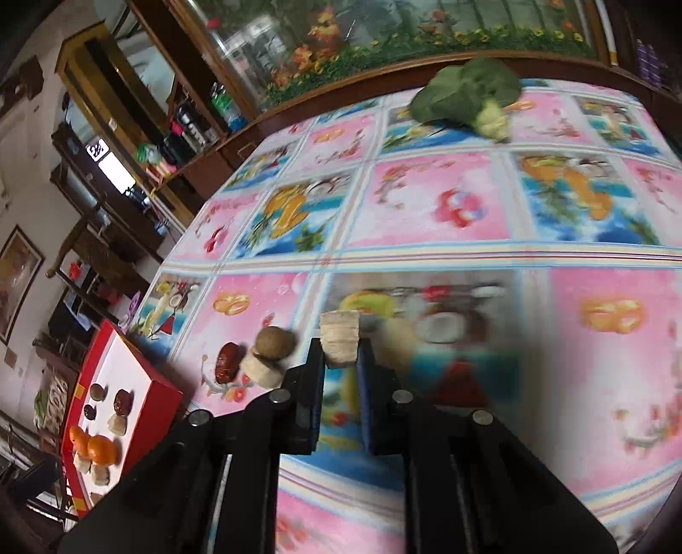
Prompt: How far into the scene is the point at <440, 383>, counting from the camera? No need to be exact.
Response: 12 centimetres

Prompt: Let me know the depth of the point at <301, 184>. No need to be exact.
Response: 31 centimetres

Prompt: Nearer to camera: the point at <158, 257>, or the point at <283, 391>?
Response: The point at <283, 391>

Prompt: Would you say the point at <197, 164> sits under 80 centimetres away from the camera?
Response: No

